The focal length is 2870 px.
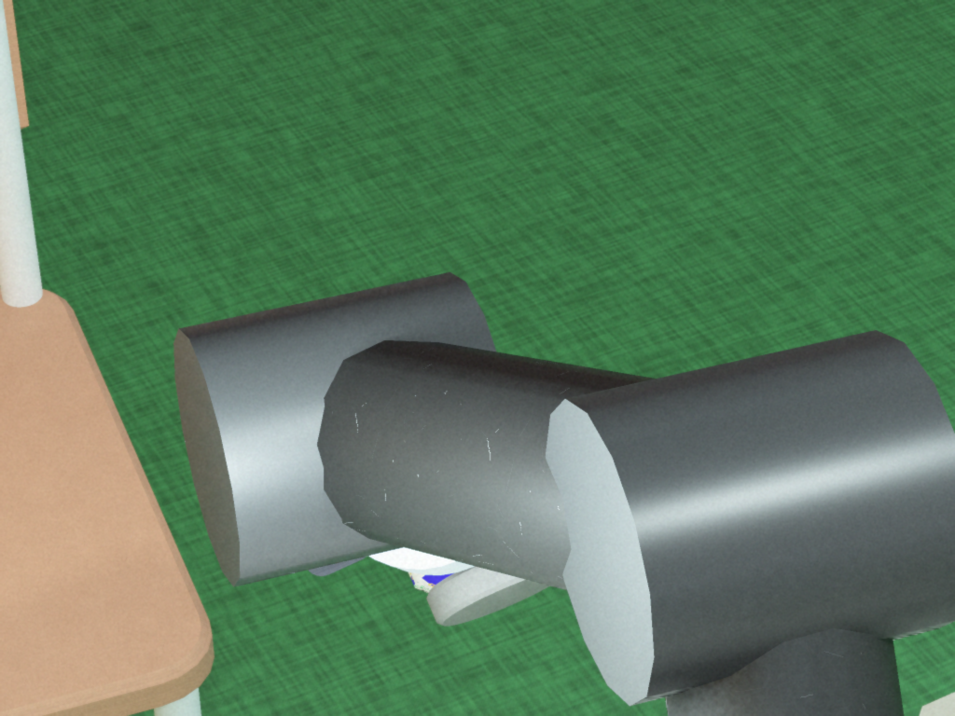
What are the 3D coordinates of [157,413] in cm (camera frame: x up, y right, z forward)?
(-5.1, -29.2, 261.6)

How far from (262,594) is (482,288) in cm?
46.8

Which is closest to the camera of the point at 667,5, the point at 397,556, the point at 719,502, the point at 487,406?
the point at 719,502

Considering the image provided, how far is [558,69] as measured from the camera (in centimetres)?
306.6

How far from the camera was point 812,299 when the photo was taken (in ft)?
8.977

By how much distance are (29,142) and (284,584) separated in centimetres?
74.4

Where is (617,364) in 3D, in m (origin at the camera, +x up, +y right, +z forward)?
(-0.006, 0.130, 2.663)

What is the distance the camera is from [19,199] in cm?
192.7

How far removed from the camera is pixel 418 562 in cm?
115.6

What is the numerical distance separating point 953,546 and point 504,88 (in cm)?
222.8

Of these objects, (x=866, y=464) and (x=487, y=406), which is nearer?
(x=866, y=464)

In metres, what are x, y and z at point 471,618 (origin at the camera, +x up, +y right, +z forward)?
(-0.114, -0.003, 1.257)

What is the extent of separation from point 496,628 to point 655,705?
0.514 ft

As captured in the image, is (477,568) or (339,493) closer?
(339,493)

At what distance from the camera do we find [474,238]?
2.825 meters

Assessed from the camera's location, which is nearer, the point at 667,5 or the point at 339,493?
the point at 339,493

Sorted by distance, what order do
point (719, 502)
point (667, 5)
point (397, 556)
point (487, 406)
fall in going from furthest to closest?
point (667, 5), point (397, 556), point (487, 406), point (719, 502)

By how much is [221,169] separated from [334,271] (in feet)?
0.713

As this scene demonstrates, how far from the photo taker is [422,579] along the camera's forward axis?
1.227m

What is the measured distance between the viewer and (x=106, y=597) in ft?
5.726

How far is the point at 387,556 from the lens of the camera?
115.9 cm

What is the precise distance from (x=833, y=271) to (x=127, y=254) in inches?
27.09

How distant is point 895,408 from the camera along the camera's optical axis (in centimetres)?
84.0
